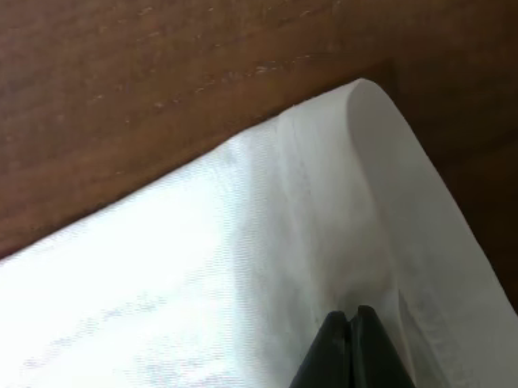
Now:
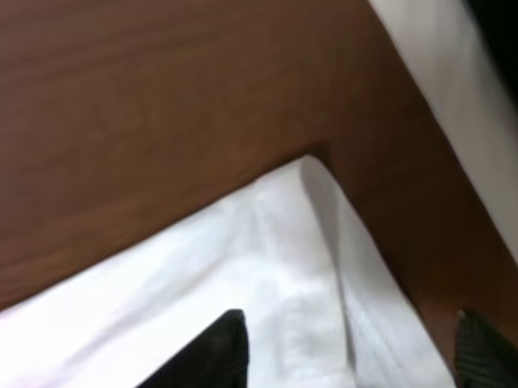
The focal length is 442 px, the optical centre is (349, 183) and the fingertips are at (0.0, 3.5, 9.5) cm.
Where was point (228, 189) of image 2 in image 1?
[243, 126]
